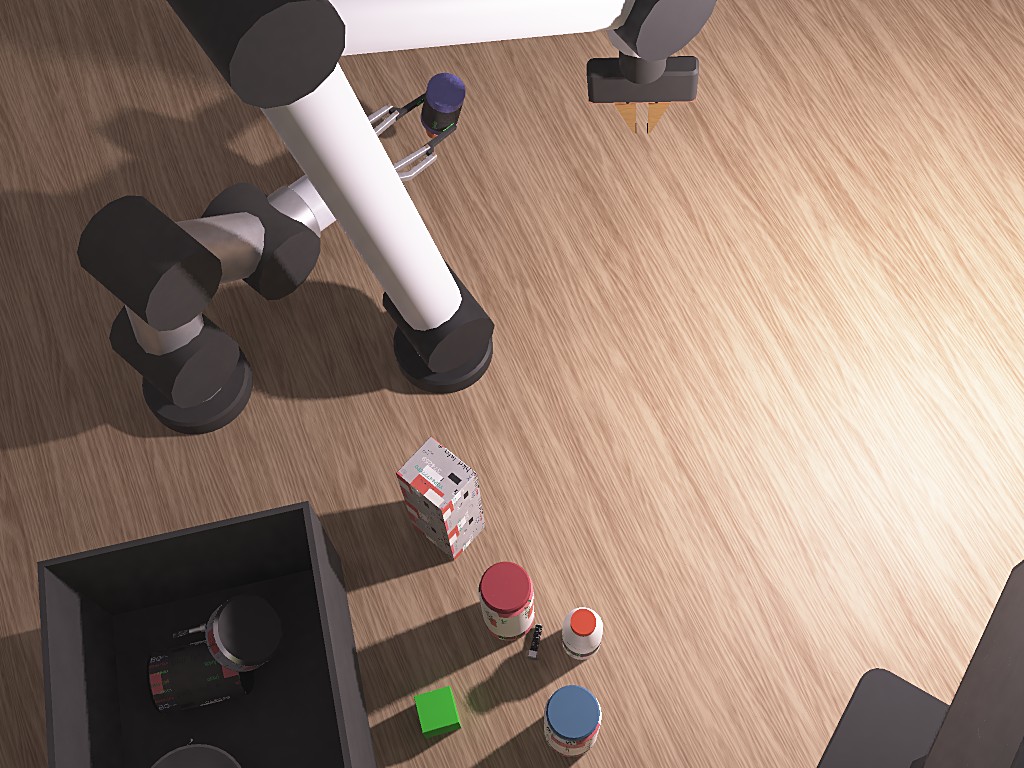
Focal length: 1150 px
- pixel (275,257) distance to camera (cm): 147
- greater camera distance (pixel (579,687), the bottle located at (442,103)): bottle located at (442,103)
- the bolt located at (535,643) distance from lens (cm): 141
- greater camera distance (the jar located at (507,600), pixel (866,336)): pixel (866,336)
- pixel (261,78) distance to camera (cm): 90
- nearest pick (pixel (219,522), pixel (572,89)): pixel (219,522)
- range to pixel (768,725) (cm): 137
